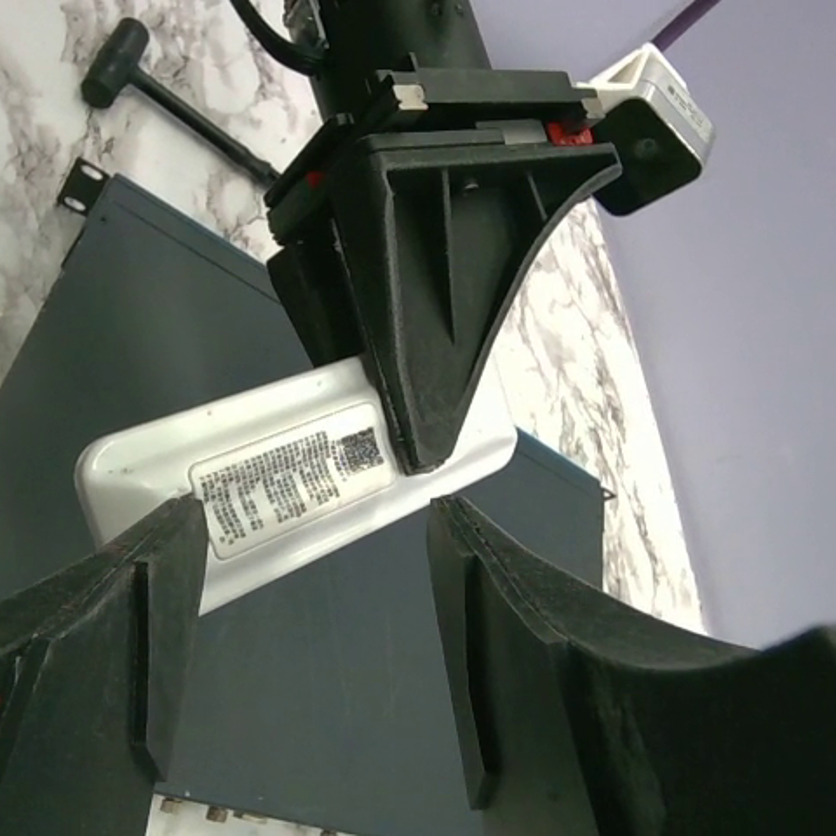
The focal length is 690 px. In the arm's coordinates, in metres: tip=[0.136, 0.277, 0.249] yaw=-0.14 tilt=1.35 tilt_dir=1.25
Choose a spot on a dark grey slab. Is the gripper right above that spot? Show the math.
Dark grey slab: pixel (317, 721)
Where the gripper would land: (260, 534)
Offset right in the picture ≈ 0.135 m
Offset up in the picture ≈ -0.042 m
Picture right, in the arm's axes = (cos(yaw), sin(yaw)) = (cos(-0.14), sin(-0.14)) = (0.990, -0.140)
Picture up, in the arm's axes = (-sin(yaw), cos(yaw)) = (0.140, 0.990)
Move = offset right × picture right + offset up × picture up = 0.135 × (0.990, -0.140) + (-0.042) × (0.140, 0.990) = (0.128, -0.060) m
New position = tip + move = (0.136, 0.277) + (0.128, -0.060) = (0.264, 0.217) m
Length of the move = √(0.128² + (-0.060)²) = 0.141 m
Lined up (within 0.02 m)? 0.141 ≥ 0.02, so no
